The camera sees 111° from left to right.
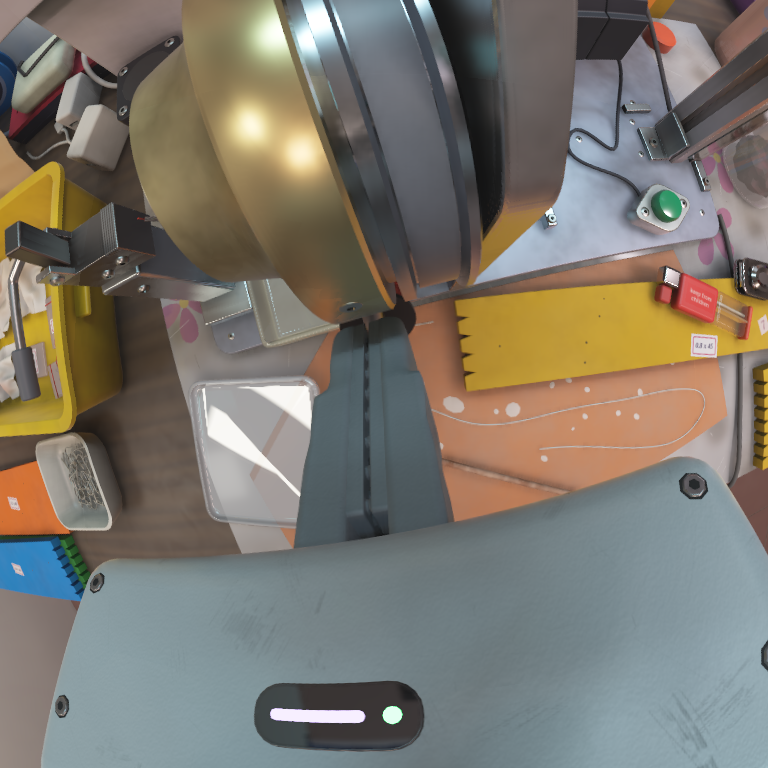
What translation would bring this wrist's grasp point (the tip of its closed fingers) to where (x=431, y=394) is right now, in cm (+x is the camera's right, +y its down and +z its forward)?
(3.1, 2.9, 8.5)

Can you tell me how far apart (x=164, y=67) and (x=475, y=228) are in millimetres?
80

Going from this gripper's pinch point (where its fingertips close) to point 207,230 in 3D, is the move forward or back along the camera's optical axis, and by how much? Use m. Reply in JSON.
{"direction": "back", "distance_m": 0.068}

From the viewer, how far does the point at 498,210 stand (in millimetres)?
62

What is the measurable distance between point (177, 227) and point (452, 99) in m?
0.064

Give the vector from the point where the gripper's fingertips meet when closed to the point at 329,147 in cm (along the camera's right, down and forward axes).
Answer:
(-0.5, -1.3, -9.2)

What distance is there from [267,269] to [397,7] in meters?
0.065

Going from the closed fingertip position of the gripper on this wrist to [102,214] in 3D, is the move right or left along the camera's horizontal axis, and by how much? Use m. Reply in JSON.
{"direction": "left", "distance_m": 0.095}

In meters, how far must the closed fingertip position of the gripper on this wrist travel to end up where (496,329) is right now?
0.089

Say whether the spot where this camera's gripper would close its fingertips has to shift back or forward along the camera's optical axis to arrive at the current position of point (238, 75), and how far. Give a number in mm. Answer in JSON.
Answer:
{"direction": "back", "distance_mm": 101}

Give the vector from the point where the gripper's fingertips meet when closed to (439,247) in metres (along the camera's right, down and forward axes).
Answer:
(0.014, -0.005, -0.069)

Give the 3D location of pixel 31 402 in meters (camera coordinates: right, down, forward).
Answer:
(-0.327, 0.017, 0.264)

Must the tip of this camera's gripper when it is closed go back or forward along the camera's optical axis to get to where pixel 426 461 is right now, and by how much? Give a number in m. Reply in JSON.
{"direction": "back", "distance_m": 0.072}

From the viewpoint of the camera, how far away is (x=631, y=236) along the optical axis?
0.641ft

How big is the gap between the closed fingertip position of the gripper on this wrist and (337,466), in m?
0.078

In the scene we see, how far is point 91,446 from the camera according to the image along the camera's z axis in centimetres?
24.1

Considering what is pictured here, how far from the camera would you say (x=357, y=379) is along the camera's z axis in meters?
0.100

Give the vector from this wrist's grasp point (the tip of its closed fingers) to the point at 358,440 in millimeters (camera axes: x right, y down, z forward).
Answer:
(-2, 34, -62)

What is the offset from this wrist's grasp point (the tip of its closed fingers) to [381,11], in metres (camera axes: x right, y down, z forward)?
(0.003, -0.035, -0.103)

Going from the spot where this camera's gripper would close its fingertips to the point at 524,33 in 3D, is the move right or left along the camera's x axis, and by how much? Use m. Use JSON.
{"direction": "right", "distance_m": 0.020}
